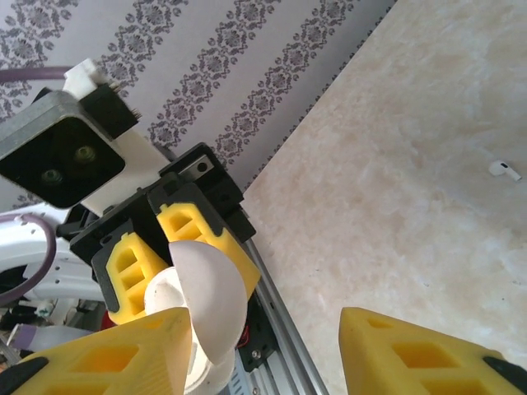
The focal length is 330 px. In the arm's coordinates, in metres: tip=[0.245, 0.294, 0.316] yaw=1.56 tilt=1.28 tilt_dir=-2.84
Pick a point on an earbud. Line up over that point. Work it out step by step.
Earbud: pixel (498, 168)
Where the gripper would land: below the picture
Offset right in the picture: about 0.073 m
Offset up in the picture: about 0.224 m
Picture right, in the arm's axes = (cos(yaw), sin(yaw)) = (cos(1.56), sin(1.56)) = (0.011, 1.000)
Picture up, in the arm's axes = (-sin(yaw), cos(yaw)) = (-1.000, 0.011)
Move = offset right * picture right + offset up * picture up = 0.073 * (0.011, 1.000) + 0.224 * (-1.000, 0.011) = (-0.223, 0.075) m
Target = tip + move = (0.245, 0.294) + (-0.223, 0.075) = (0.022, 0.369) m
Length of the move = sqrt((-0.223)^2 + 0.075^2) = 0.235 m
Lined up before the move (within 0.02 m)? 0.235 >= 0.02, so no
